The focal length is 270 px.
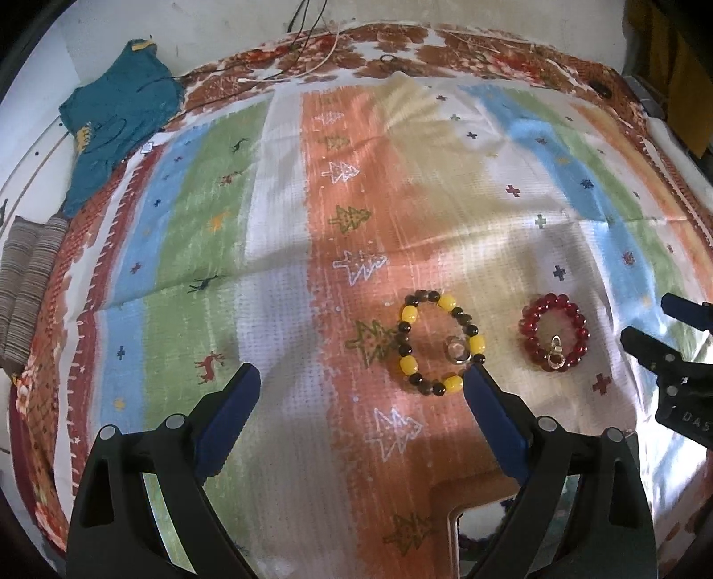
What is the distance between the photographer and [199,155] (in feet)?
1.130

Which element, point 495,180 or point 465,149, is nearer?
point 495,180

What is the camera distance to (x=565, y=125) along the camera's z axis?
0.355 m

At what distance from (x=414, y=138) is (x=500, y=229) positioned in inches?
6.96

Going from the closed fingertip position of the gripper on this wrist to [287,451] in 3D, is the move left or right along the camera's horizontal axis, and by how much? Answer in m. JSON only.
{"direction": "left", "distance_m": 0.052}

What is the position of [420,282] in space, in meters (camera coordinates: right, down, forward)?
(0.048, -0.009, 0.222)

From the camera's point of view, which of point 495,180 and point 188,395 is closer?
point 188,395

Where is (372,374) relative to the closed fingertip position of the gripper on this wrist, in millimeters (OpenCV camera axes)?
(8, 23, 61)

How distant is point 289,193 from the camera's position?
11.02 inches

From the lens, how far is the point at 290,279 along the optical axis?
21.8 centimetres

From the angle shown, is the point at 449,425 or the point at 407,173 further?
the point at 407,173

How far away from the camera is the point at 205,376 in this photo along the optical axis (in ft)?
0.637

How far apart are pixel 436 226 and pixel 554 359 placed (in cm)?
16.0

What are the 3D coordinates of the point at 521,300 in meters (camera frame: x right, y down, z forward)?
(0.141, 0.006, 0.212)

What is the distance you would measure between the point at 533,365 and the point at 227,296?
0.263 meters

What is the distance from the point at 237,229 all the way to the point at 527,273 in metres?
0.291

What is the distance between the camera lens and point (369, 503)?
14.6 centimetres

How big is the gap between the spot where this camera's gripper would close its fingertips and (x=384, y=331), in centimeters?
7.9

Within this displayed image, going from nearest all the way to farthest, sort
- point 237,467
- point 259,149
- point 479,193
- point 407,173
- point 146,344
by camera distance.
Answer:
point 237,467
point 146,344
point 479,193
point 407,173
point 259,149

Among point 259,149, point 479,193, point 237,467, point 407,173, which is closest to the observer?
point 237,467

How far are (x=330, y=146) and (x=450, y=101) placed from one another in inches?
9.35

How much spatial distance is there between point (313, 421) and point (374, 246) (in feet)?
0.502

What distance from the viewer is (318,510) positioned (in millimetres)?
142

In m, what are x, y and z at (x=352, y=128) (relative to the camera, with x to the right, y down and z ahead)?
(-0.013, -0.231, 0.332)

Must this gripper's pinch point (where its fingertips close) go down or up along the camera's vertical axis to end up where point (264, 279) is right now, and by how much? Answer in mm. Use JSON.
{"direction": "up", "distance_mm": 47}

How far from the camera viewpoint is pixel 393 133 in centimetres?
32.3

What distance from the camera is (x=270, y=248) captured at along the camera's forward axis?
0.248 metres
